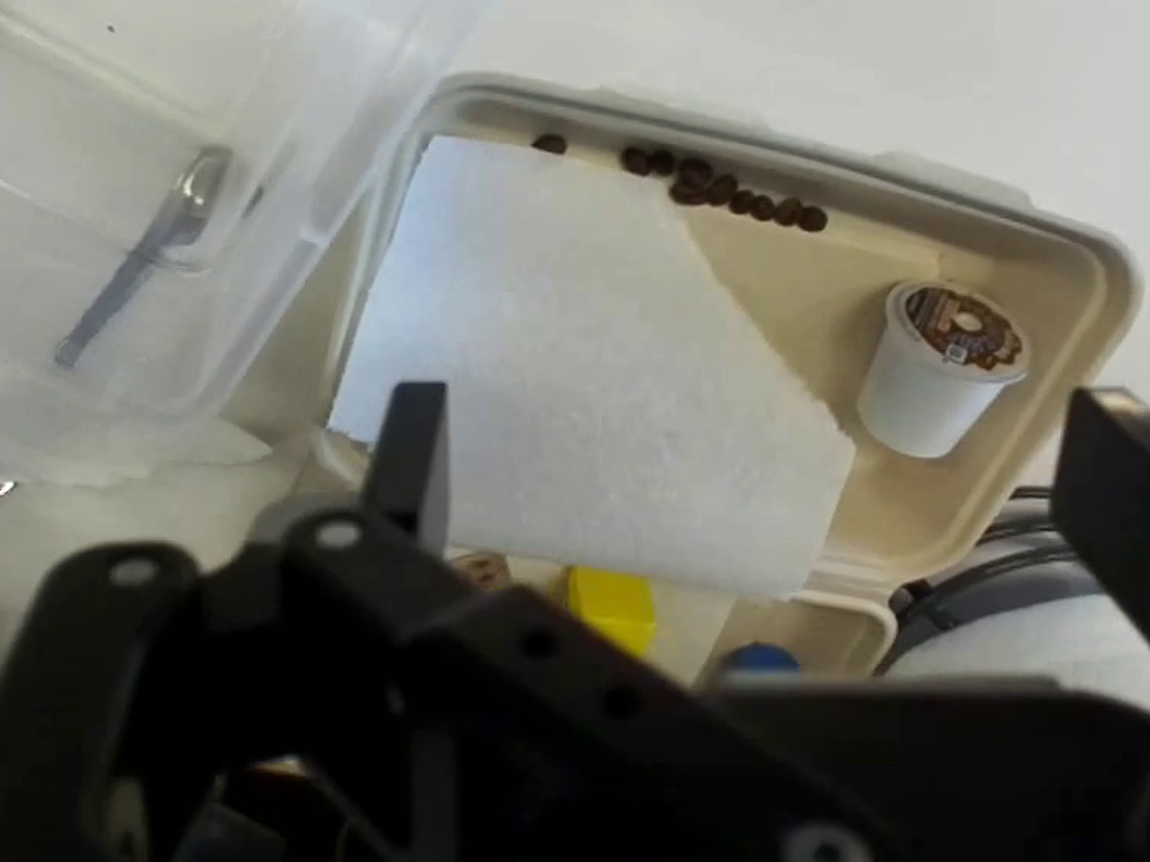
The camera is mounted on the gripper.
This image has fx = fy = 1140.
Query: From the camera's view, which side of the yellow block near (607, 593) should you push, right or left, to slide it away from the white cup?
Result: right
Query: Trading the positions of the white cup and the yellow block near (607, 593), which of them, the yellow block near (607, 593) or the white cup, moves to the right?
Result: the yellow block
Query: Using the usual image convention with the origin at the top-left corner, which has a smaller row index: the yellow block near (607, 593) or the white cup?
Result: the white cup
